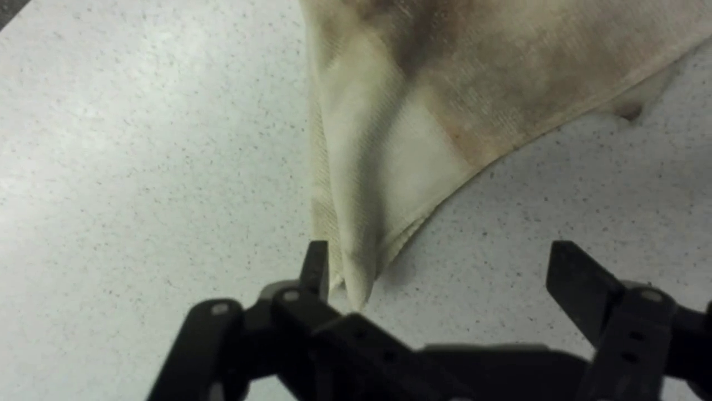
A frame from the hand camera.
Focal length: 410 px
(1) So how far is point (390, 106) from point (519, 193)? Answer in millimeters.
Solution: Approx. 93 millimetres.
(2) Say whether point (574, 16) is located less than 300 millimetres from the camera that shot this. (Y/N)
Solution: Y.
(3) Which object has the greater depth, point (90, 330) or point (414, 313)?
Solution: Point (90, 330).
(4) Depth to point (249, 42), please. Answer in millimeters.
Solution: Approx. 219 millimetres.
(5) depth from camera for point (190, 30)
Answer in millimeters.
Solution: Approx. 222 millimetres.
